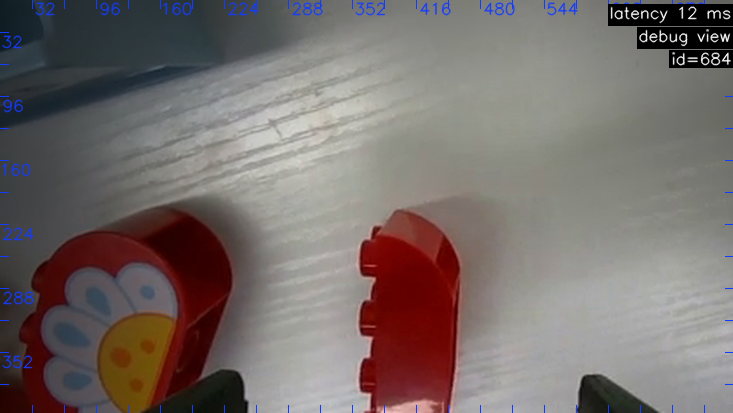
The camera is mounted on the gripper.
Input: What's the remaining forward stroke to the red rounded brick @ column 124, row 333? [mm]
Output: 23 mm
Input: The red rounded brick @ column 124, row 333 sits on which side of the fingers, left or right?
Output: Left
